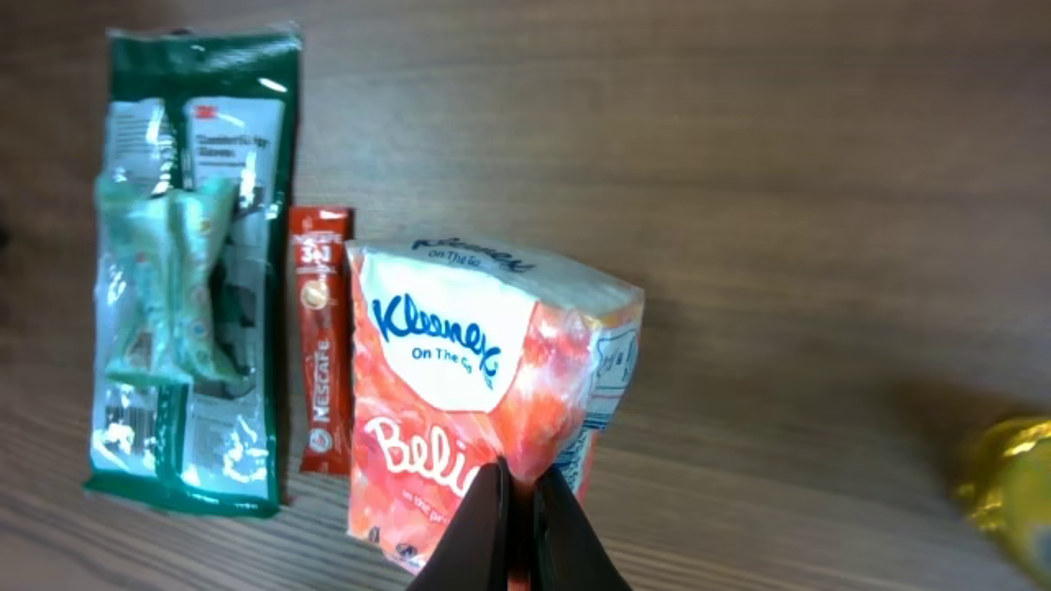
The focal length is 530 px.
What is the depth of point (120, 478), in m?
0.341
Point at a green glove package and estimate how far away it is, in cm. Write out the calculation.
Location: (191, 187)
Edges: (179, 509), (202, 37)
Apparent size = √((202 - 179)² + (509 - 37)²) = 473 px
Actual size ≈ 29.2 cm
Distance = focal length · actual size / apparent size = 530 · 29.2 / 473 = 32.7 cm
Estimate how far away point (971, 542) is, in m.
0.229
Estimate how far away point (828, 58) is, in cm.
23.5
